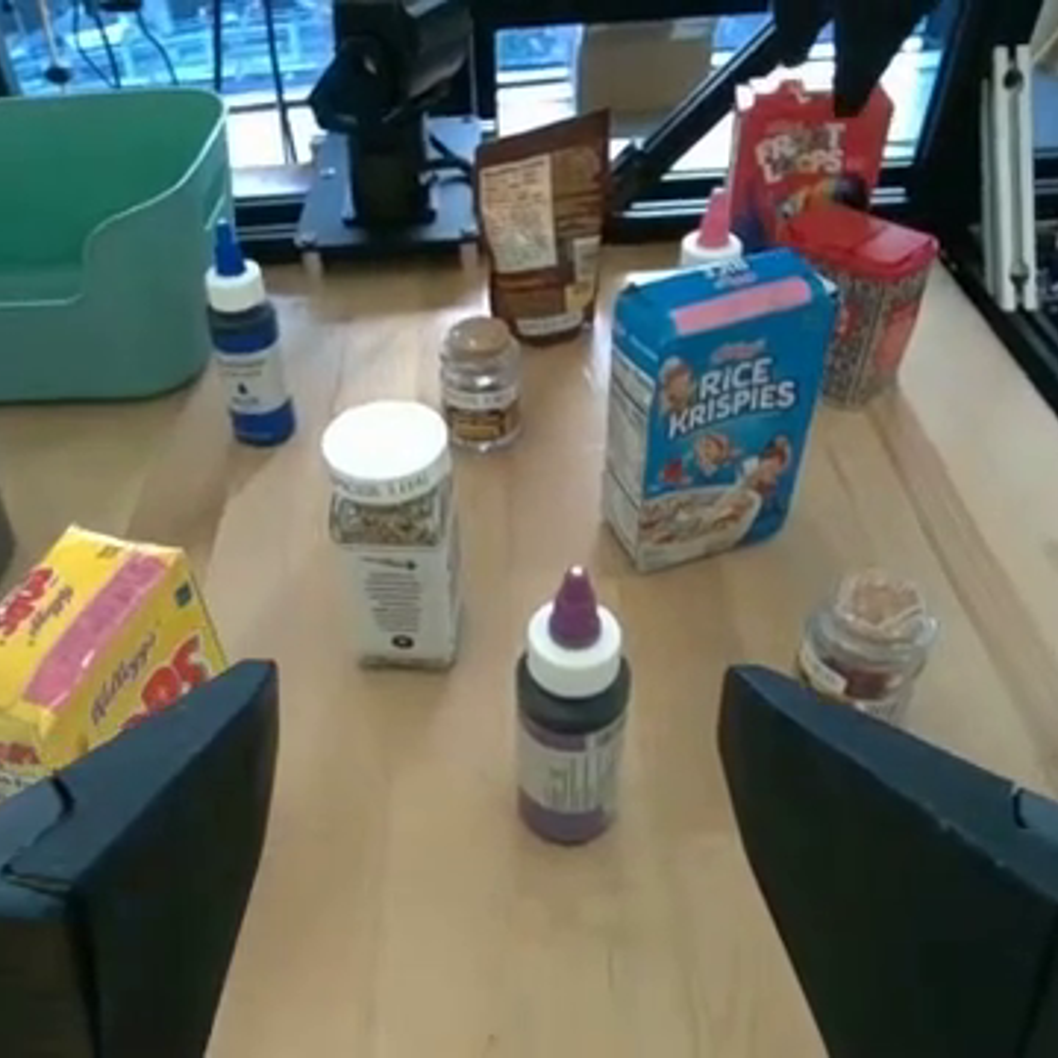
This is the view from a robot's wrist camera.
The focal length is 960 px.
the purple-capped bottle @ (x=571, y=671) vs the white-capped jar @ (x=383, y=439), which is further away the white-capped jar
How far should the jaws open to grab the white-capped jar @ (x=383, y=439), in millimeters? 45mm
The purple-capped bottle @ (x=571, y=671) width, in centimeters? 3.2cm
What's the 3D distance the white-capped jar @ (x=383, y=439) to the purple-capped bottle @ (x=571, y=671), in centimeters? 11.2cm
